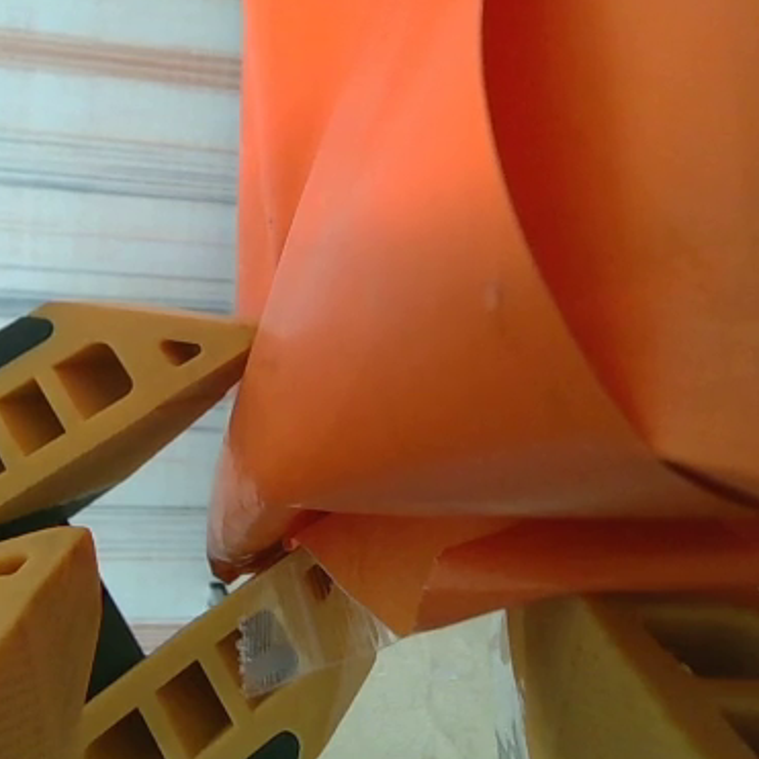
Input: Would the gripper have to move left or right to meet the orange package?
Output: Right.
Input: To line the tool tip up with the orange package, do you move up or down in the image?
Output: Up.
